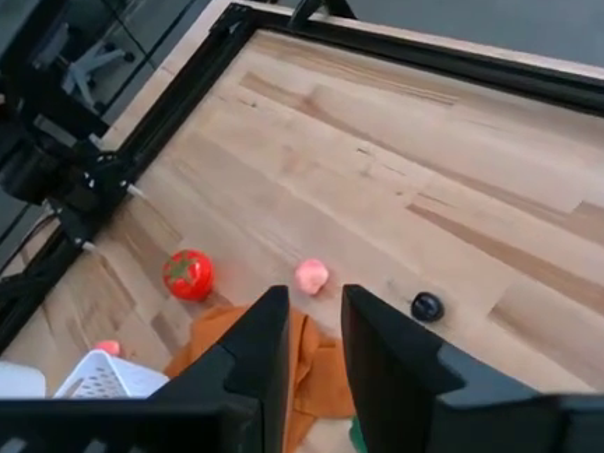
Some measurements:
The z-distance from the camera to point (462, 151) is 42.3 centimeters.
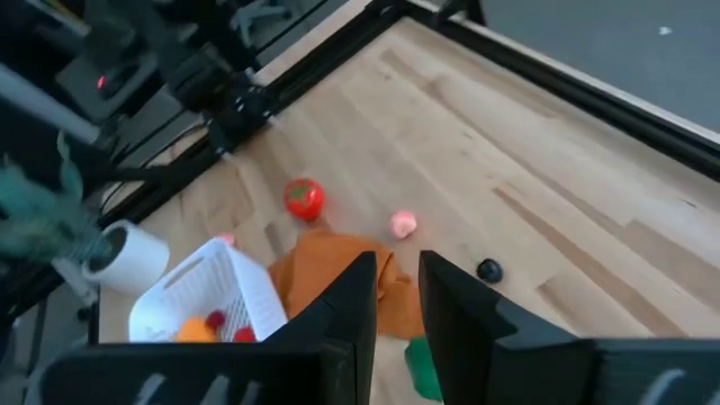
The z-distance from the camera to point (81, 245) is 49.4 centimeters.
